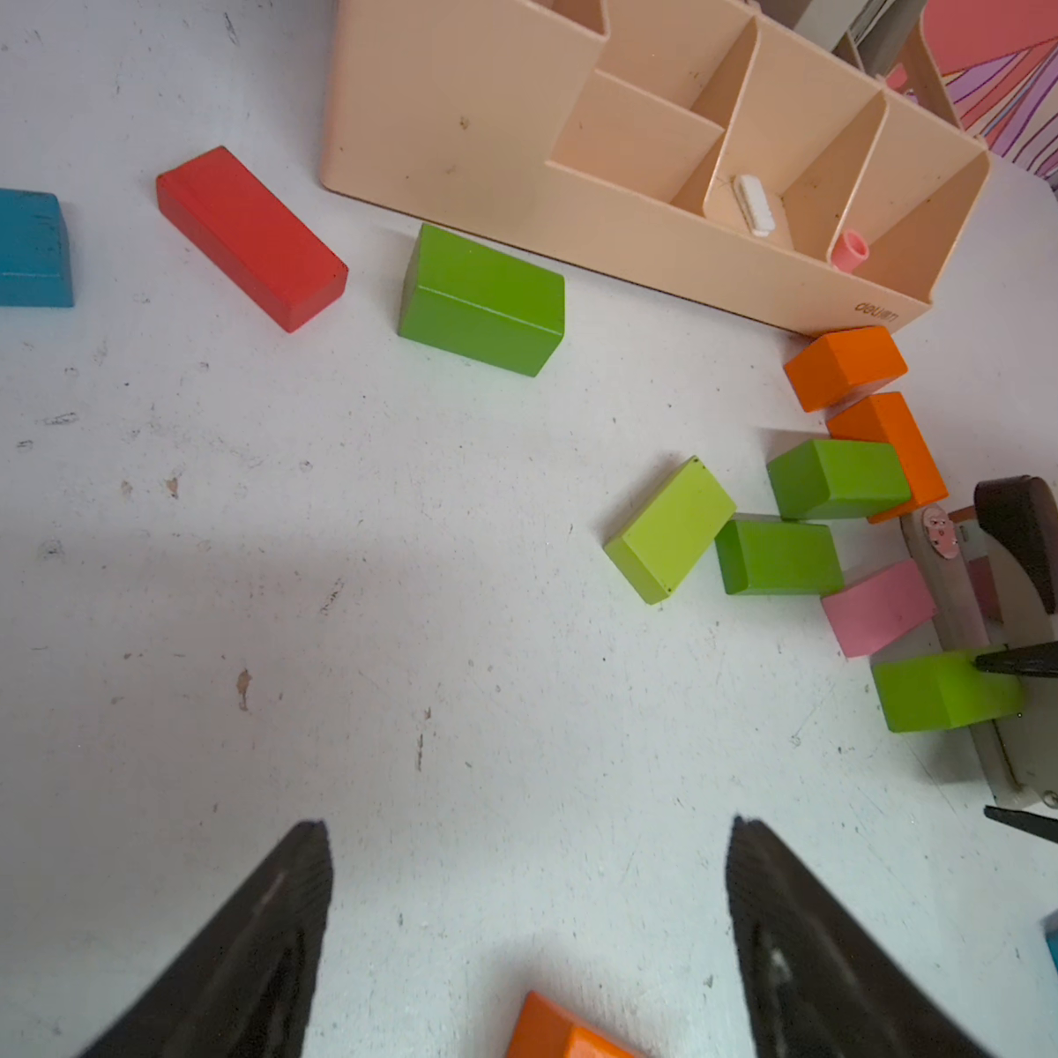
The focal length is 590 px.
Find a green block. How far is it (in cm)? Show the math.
Pixel: (482, 302)
Endpoints: (405, 277), (563, 327)
Size in the image = √((563 − 405)² + (327 − 277)²) = 166 px
Physical size ≈ 6.1 cm
Depth = focal length × physical size ÷ size in the image = 590 × 6.1 ÷ 166 = 21.7 cm
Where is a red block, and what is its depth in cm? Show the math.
Pixel: (218, 204)
Endpoints: (218, 267), (281, 203)
Size in the image = √((281 − 218)² + (267 − 203)²) = 90 px
Physical size ≈ 3.1 cm
Depth = focal length × physical size ÷ size in the image = 590 × 3.1 ÷ 90 = 20.3 cm
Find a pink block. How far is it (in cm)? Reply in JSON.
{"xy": [882, 607], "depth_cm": 27.9}
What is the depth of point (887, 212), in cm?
34.3
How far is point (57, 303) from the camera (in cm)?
18.3
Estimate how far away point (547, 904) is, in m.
0.188
